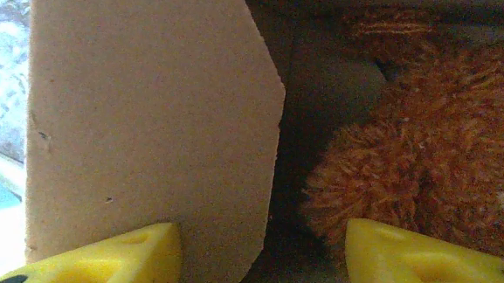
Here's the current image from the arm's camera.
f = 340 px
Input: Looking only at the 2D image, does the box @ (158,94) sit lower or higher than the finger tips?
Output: higher
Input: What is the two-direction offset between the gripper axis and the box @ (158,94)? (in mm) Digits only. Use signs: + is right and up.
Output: [-24, 40]
